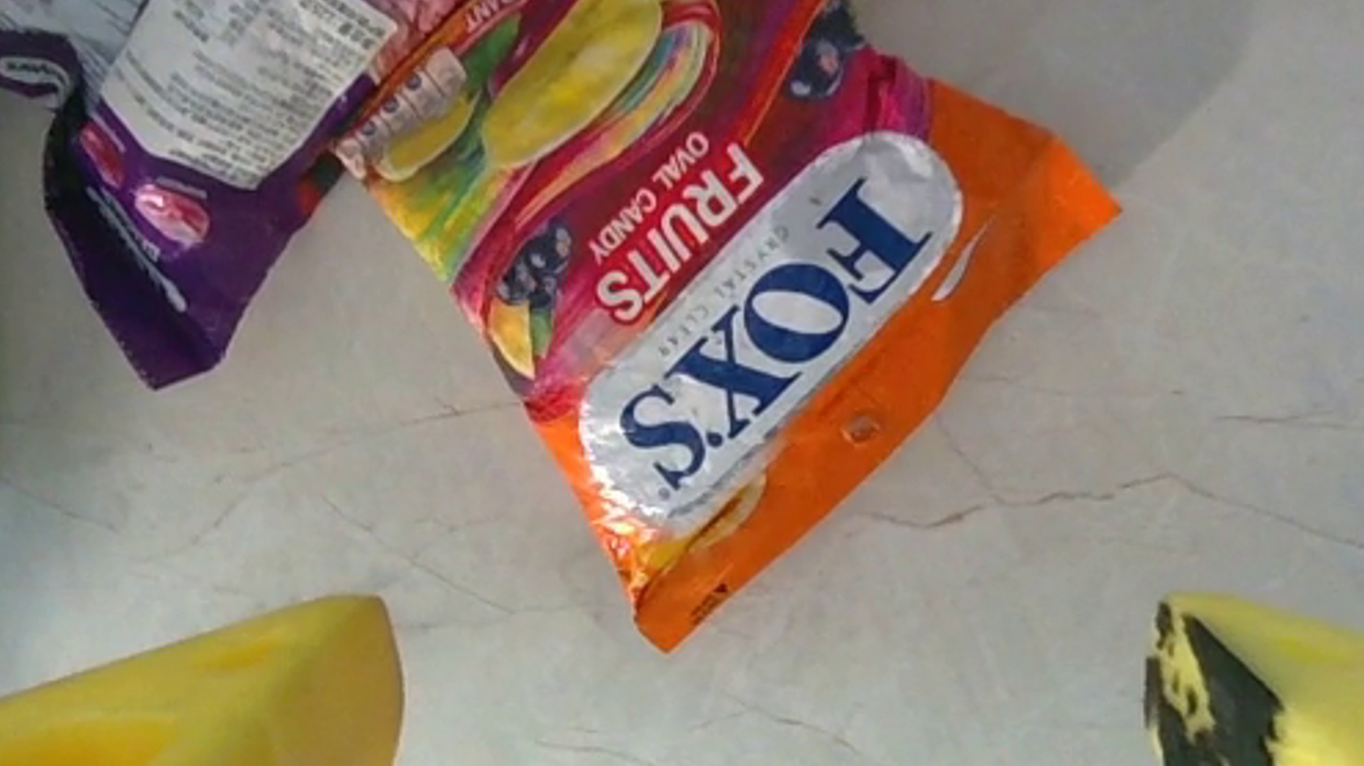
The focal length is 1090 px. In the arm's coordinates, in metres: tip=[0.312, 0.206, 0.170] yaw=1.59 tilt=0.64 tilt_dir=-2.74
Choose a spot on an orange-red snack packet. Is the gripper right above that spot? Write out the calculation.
Orange-red snack packet: at (731, 241)
Spot straight below the gripper: (949, 485)
Gap right in the image ≈ -0.037 m
Gap up in the image ≈ 0.051 m
Image right, in the arm's axes = (cos(yaw), sin(yaw)) = (cos(1.59), sin(1.59)) = (-0.019, 1.000)
Image up, in the arm's axes = (-sin(yaw), cos(yaw)) = (-1.000, -0.019)
Move = gap right × image right + gap up × image up = -0.037 × (-0.019, 1.000) + 0.051 × (-1.000, -0.019) = (-0.050, -0.038) m
Goal = tip + move = (0.312, 0.206) + (-0.050, -0.038) = (0.262, 0.168) m
Length of the move = √((-0.050)² + (-0.038)²) = 0.063 m
Lined up (within 0.02 m)? 0.063 ≥ 0.02, so no
